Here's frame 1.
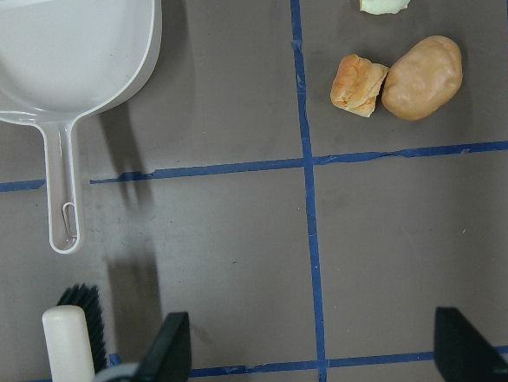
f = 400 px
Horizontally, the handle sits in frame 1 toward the left.
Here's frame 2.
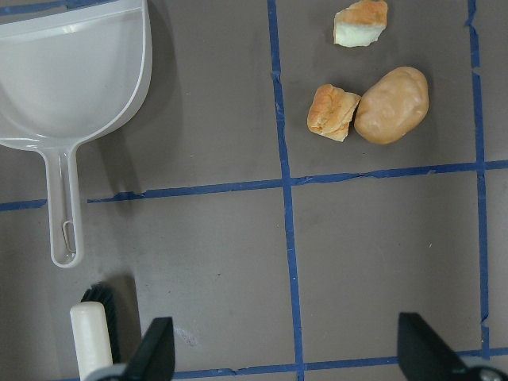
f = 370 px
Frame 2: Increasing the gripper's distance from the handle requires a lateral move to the right.
